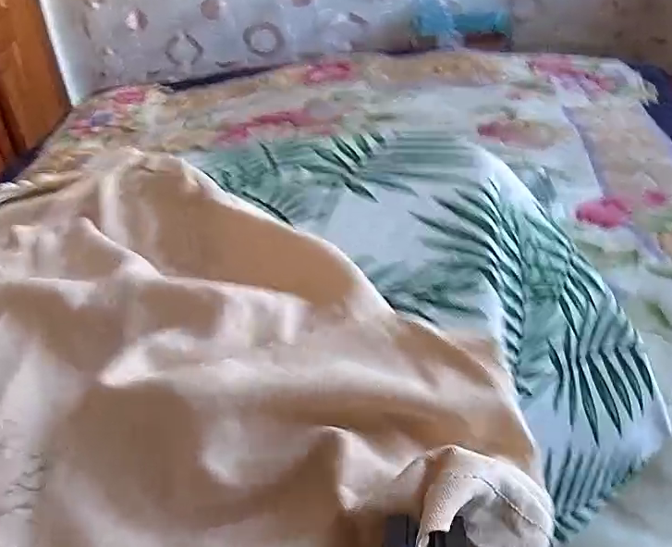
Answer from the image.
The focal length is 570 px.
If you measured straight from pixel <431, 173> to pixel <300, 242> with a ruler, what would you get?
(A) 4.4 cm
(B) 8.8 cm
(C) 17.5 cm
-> (B)
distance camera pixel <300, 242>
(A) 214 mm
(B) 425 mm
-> (A)
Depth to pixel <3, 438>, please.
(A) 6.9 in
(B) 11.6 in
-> (A)
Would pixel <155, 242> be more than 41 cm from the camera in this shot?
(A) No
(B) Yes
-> (A)
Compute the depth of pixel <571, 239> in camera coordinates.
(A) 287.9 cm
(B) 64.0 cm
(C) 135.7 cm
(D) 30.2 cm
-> (B)
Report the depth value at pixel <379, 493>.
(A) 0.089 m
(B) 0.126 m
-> (B)
